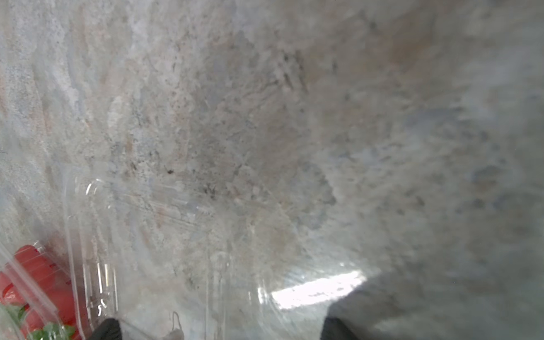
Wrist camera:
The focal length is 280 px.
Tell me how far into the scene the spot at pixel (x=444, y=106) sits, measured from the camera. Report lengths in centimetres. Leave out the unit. 7.0
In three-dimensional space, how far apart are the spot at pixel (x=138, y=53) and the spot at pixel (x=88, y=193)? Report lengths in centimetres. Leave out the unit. 8.9
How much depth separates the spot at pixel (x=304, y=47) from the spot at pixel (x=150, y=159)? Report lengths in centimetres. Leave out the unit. 3.8
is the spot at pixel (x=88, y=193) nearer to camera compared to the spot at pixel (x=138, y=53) no
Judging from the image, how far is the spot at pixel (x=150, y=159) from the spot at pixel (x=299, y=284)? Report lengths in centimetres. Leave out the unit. 7.7
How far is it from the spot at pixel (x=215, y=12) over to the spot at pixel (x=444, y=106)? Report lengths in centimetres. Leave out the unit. 6.6
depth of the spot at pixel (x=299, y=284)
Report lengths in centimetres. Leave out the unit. 10.1
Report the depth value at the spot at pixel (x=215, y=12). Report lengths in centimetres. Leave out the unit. 8.5
